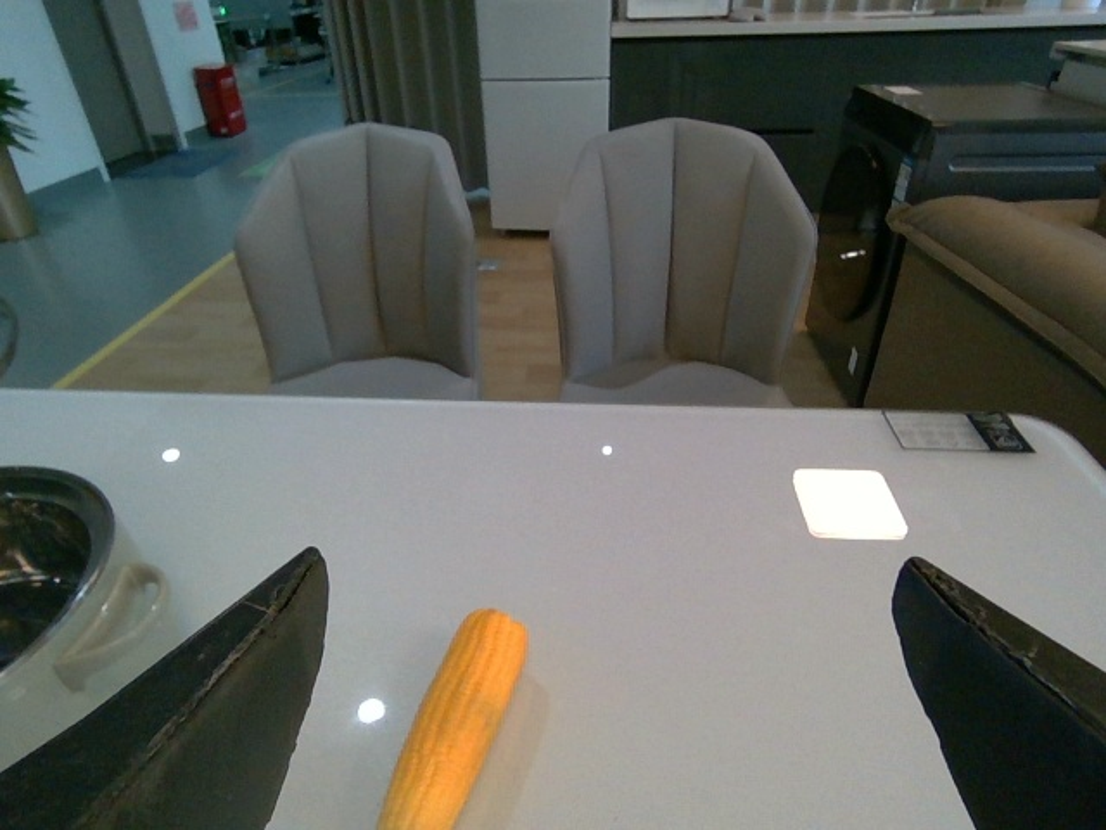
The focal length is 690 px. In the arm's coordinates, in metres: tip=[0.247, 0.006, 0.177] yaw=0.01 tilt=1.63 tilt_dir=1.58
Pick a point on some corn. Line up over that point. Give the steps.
Corn: at (458, 718)
Where the gripper would land: below the picture
Offset right in the picture ≈ -0.074 m
Offset up in the picture ≈ 0.207 m
Picture right, in the arm's axes = (cos(yaw), sin(yaw)) = (cos(0.01), sin(0.01)) = (1.000, 0.010)
Picture up, in the arm's axes = (-sin(yaw), cos(yaw)) = (-0.010, 1.000)
Move = offset right * picture right + offset up * picture up = -0.074 * (1.000, 0.010) + 0.207 * (-0.010, 1.000) = (-0.076, 0.206) m
Target = tip + move = (0.247, 0.006) + (-0.076, 0.206) = (0.171, 0.212) m
Distance to move = sqrt((-0.076)^2 + 0.206^2) = 0.220 m
Already lined up (within 0.02 m)? 0.220 >= 0.02, so no
